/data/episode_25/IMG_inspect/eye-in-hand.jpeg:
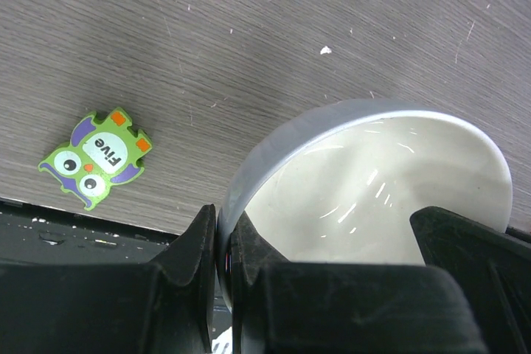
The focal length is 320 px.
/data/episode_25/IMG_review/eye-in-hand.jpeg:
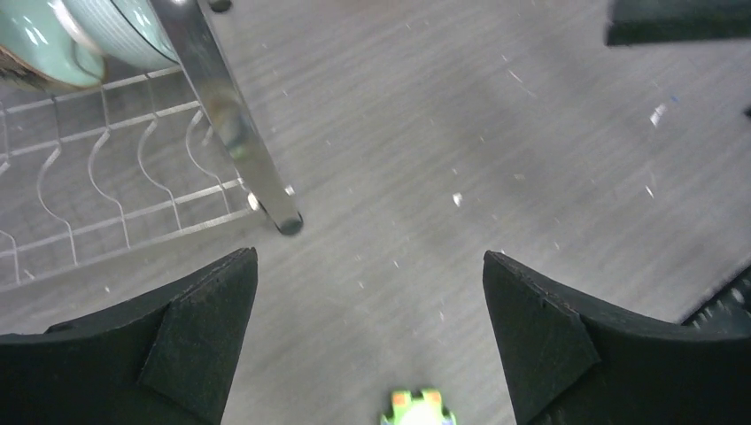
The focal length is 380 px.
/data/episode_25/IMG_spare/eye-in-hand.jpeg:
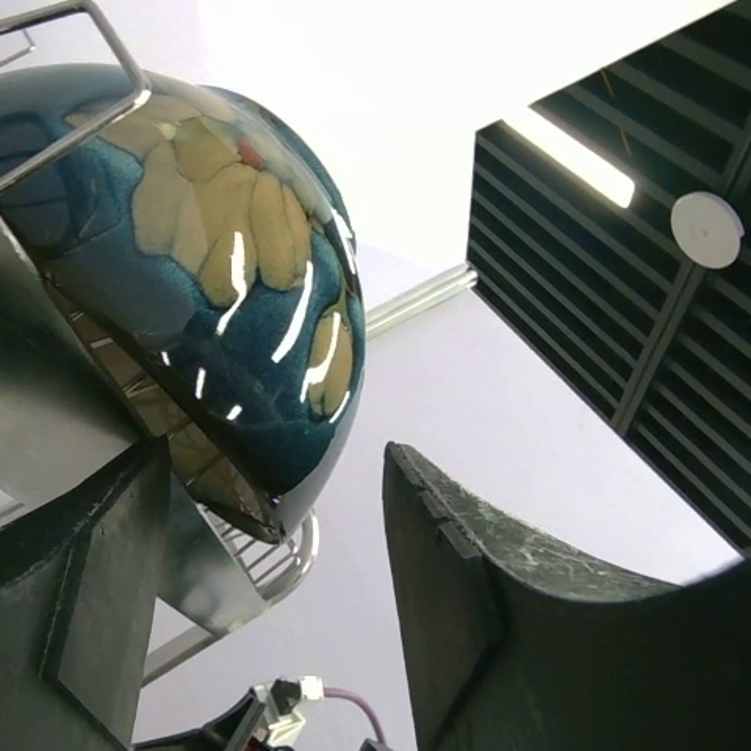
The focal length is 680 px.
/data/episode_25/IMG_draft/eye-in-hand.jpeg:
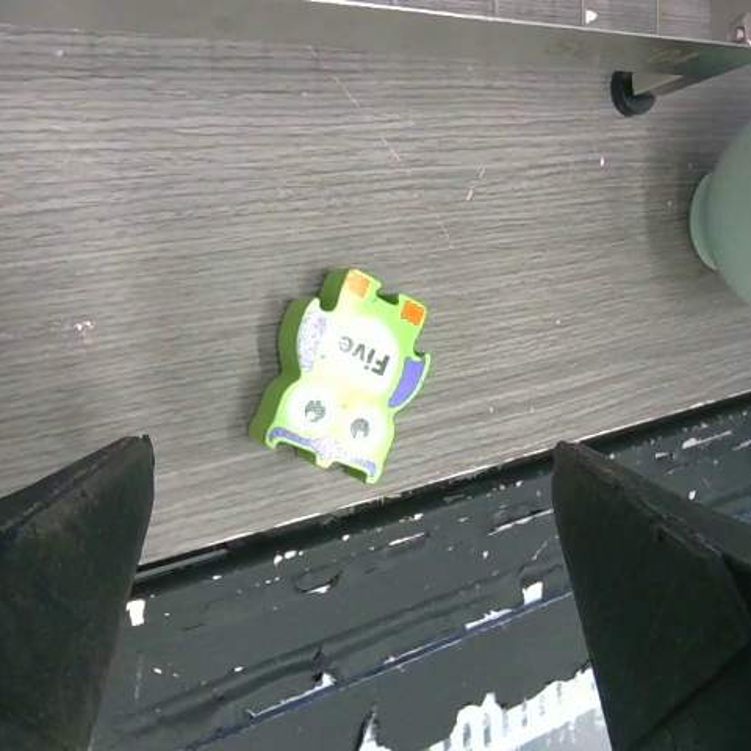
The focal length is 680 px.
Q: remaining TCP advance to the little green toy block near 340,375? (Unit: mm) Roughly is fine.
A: The forward distance from the fingertips along the gripper's axis to the little green toy block near 340,375 is 72 millimetres.
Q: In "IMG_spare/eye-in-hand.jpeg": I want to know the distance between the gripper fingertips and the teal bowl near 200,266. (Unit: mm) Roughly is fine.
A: The teal bowl near 200,266 lies roughly 57 millimetres from the fingertips.
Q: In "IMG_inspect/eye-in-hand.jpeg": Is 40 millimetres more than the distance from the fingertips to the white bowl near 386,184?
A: No
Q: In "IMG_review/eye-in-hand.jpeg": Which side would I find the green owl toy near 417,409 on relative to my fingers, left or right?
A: To reach the green owl toy near 417,409, the hand has to go right.
